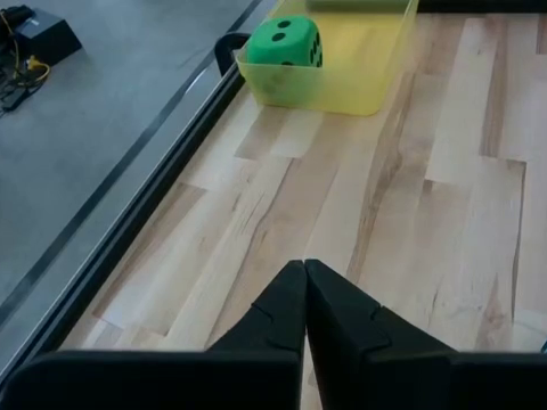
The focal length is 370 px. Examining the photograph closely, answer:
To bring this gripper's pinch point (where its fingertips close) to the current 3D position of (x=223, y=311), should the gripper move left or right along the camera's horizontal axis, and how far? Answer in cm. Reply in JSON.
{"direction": "left", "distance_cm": 5.4}

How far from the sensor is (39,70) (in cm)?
272.0

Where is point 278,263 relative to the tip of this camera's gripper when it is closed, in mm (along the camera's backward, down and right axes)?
(-239, 35, -5)

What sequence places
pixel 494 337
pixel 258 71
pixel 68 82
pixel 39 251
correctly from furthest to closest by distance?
pixel 68 82 → pixel 39 251 → pixel 258 71 → pixel 494 337

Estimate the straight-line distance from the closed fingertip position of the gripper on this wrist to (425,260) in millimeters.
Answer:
246

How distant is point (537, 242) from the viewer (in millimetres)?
310

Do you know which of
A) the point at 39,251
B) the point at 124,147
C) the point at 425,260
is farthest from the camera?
the point at 124,147

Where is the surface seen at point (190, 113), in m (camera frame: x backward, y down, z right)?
(-2.093, -0.520, -0.469)

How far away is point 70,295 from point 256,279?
0.184m

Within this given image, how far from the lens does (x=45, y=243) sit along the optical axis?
5.602 ft

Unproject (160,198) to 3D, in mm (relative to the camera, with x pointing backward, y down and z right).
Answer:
(-427, -7, -131)

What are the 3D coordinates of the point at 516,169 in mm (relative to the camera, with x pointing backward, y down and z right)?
(-357, -35, 236)

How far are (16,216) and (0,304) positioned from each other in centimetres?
50.9

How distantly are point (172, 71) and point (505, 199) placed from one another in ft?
7.945

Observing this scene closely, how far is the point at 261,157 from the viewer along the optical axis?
43.9 centimetres

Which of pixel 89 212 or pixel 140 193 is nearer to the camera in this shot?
pixel 140 193

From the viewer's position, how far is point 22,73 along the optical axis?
271.8 centimetres

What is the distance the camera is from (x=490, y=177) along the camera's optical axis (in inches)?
14.08

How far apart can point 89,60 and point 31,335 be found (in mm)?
2920

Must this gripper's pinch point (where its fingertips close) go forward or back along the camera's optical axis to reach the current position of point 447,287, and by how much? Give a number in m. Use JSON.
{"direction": "forward", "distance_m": 0.193}

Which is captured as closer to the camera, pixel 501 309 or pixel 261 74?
pixel 501 309

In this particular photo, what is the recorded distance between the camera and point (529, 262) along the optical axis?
30.1cm

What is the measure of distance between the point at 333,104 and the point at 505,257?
249 millimetres

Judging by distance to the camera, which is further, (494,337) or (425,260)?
(425,260)

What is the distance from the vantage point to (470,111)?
0.416 m

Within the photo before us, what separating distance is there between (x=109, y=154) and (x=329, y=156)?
1.883 meters

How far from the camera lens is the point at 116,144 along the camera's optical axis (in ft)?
6.756
